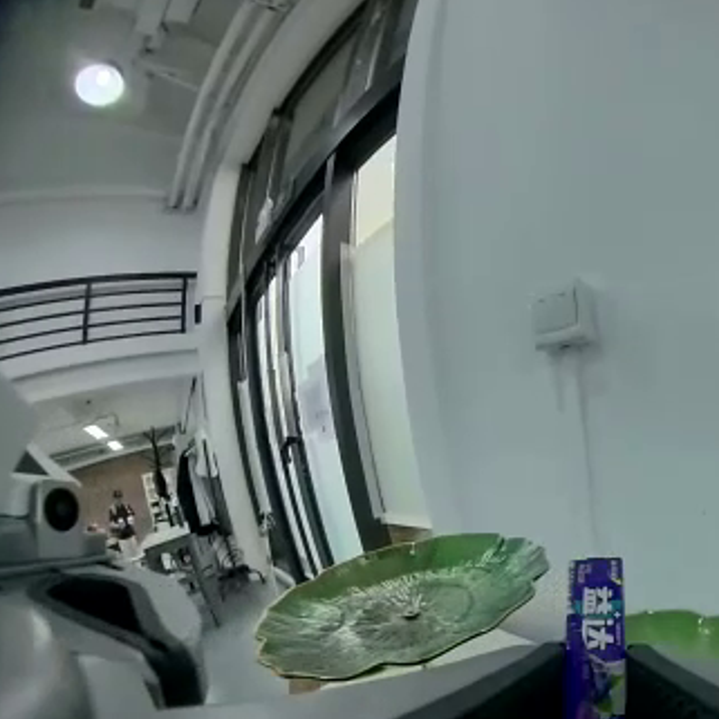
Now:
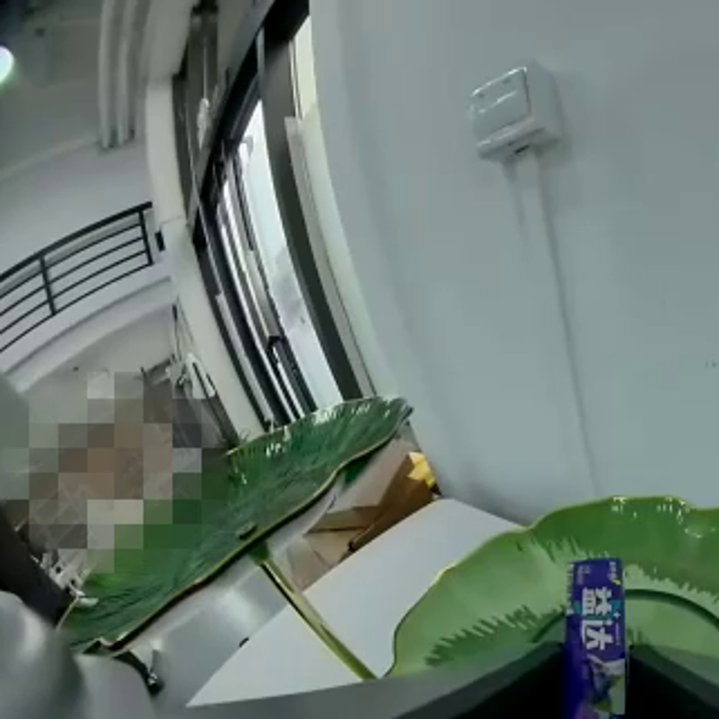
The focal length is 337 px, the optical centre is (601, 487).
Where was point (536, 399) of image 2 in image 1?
[559, 538]
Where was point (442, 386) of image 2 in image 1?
[474, 519]
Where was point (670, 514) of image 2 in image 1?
[686, 619]
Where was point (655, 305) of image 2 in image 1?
[660, 472]
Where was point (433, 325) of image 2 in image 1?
[474, 468]
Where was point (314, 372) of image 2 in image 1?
[326, 480]
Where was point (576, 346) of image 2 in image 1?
[598, 498]
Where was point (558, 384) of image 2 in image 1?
[580, 526]
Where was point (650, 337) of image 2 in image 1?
[656, 494]
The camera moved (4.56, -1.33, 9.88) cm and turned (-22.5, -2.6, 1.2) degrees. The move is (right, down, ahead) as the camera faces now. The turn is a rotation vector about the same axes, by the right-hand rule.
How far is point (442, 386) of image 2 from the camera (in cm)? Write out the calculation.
Match in image 1: (474, 519)
Lens distortion: too large to triangulate
Depth by eye ≈ 52.1 cm
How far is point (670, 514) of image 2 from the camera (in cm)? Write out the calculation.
Match in image 1: (686, 619)
Lens distortion: too large to triangulate
Depth by eye ≈ 18.8 cm
